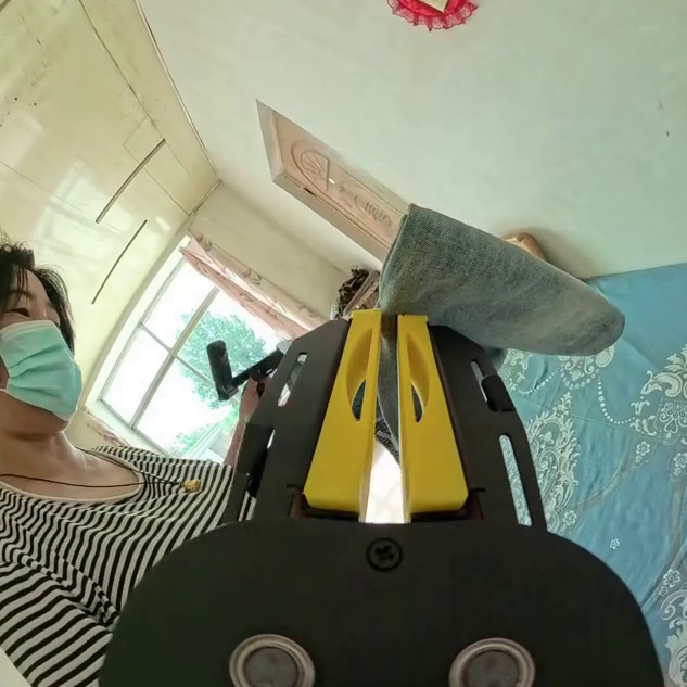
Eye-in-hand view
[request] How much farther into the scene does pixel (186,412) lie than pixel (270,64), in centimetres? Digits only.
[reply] 277.6
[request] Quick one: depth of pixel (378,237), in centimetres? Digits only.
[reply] 195.5
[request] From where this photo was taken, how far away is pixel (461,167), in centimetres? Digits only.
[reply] 80.2
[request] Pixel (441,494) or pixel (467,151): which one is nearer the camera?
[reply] pixel (441,494)
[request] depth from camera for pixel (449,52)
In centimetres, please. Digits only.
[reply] 46.1
